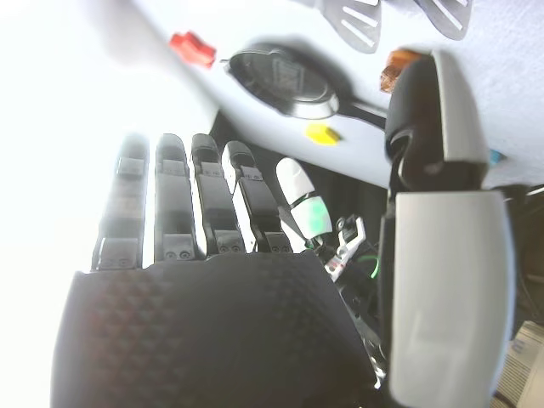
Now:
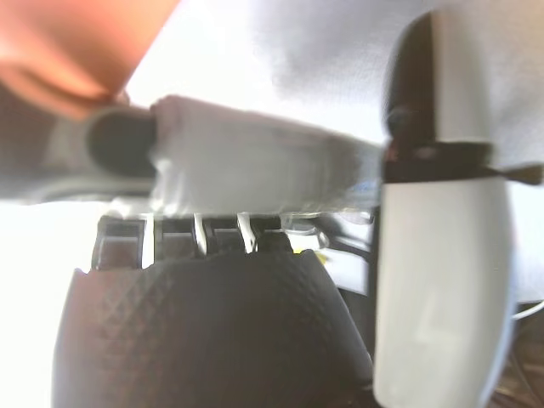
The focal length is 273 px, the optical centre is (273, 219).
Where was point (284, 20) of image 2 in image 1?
out of view
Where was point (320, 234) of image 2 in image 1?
[332, 99]
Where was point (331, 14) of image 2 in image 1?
out of view
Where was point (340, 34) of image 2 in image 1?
out of view
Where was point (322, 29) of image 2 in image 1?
out of view
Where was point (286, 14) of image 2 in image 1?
out of view
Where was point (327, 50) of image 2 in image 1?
out of view
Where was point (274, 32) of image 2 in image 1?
out of view
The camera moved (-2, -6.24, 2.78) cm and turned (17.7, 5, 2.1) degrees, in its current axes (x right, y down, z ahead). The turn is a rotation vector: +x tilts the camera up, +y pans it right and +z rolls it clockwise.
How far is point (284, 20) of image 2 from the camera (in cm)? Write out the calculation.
In image 1: out of view, so can't triangulate
Estimated depth ≈ 13.0 cm
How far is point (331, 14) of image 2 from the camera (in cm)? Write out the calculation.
In image 1: out of view, so can't triangulate
Estimated depth ≈ 12.1 cm
